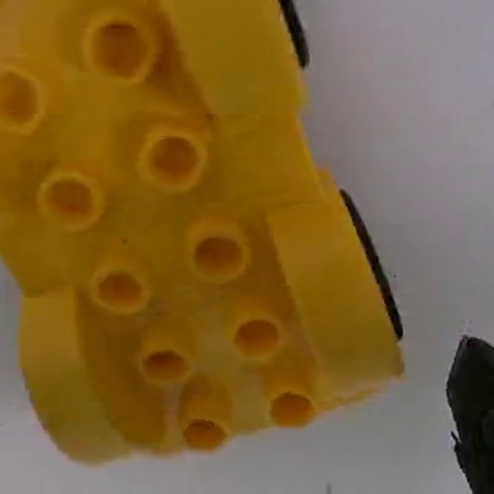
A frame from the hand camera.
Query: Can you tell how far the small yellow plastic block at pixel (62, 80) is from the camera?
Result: 2.6 inches
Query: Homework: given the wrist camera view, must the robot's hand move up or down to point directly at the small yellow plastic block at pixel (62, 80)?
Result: Up
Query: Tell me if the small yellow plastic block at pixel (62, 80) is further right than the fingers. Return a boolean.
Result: False
